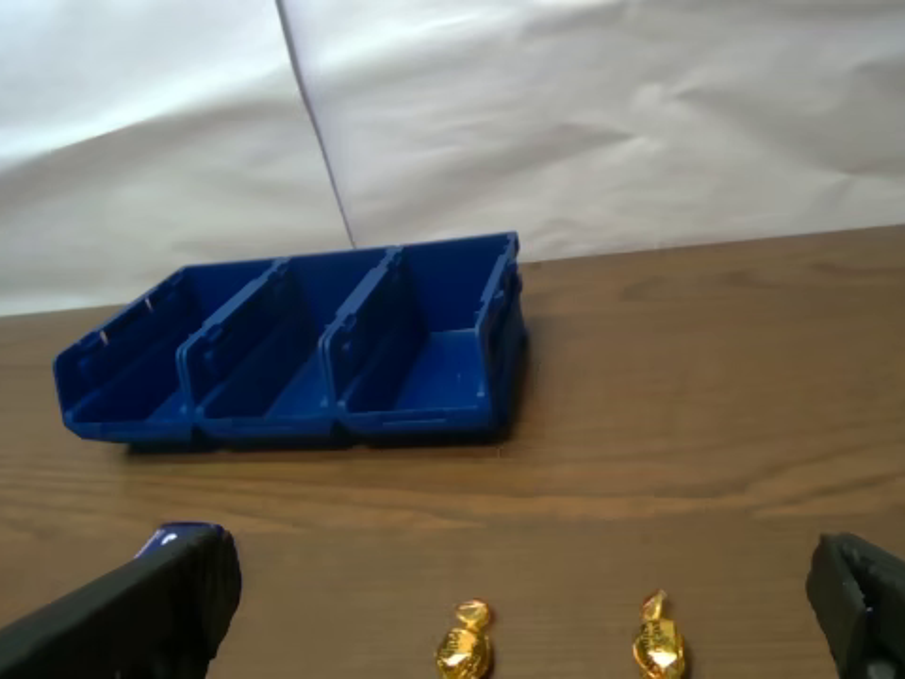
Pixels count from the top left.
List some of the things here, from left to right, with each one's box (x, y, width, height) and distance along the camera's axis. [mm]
1. dark blue packaged item: [55, 234, 471, 209], 489 mm
2. blue plastic bin: [55, 260, 217, 183], 443 mm
3. blue plastic bin: [183, 249, 204, 190], 447 mm
4. blue plastic bin: [328, 236, 196, 202], 497 mm

